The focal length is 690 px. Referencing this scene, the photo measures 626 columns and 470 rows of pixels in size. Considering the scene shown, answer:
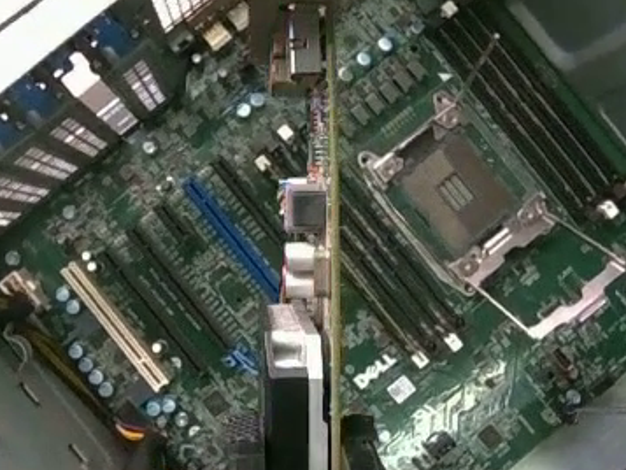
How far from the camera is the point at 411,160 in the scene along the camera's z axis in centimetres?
39.9

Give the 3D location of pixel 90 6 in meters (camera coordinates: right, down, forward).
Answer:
(-0.080, -0.082, 0.241)

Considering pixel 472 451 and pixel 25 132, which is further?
pixel 472 451

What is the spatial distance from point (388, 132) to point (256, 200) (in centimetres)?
8.5

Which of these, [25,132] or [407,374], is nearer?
[25,132]

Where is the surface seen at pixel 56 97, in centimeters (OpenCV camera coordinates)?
(-10.6, -5.7, 27.8)

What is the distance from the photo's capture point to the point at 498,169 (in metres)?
0.404

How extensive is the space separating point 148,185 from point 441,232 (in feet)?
0.555

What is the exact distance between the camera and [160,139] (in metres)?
0.389

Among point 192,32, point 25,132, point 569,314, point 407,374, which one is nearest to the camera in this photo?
point 25,132

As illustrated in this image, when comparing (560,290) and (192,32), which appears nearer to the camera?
(192,32)

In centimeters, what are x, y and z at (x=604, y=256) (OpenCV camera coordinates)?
(16.7, 1.3, 40.9)

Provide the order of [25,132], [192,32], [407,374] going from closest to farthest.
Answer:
[25,132]
[192,32]
[407,374]

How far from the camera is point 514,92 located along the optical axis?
40.5cm

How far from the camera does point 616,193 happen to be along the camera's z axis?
1.282 feet

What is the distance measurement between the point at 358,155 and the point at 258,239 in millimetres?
75

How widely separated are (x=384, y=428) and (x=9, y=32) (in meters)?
0.284

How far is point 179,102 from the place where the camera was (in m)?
0.391

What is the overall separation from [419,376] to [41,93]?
0.832 feet

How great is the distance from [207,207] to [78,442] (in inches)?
5.50

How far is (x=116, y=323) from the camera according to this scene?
1.218ft

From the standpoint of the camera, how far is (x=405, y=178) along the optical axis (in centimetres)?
39.8

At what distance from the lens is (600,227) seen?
1.343 ft
